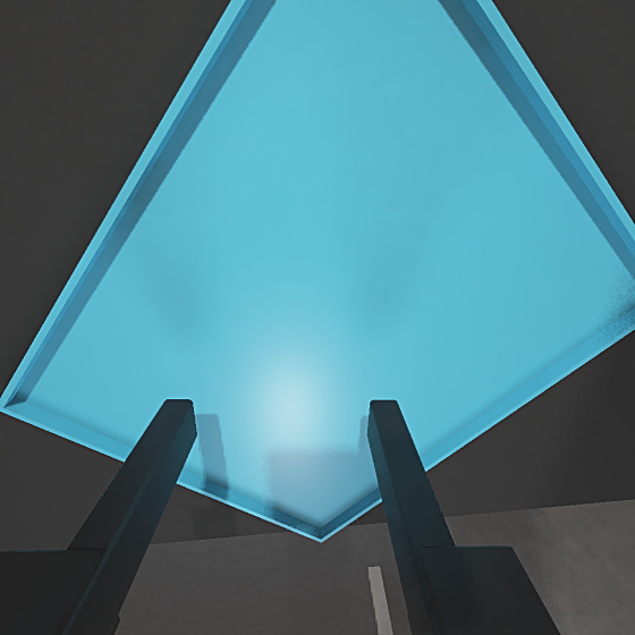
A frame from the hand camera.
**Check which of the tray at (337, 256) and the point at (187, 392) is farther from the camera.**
The point at (187, 392)

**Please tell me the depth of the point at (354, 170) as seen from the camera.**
12 cm

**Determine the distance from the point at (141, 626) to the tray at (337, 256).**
261 cm

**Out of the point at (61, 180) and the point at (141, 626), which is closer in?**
The point at (61, 180)

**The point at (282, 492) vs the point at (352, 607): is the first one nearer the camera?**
Yes

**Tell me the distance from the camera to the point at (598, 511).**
115 cm

